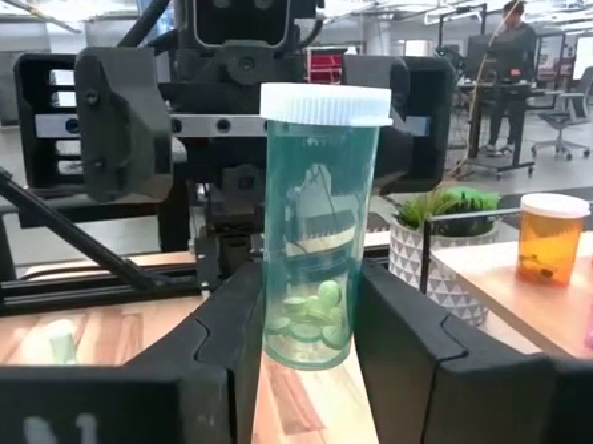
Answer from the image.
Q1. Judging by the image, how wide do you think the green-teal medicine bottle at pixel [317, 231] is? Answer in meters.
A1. About 0.022m.

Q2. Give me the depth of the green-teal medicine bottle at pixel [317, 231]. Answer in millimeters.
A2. I'd estimate 92mm.

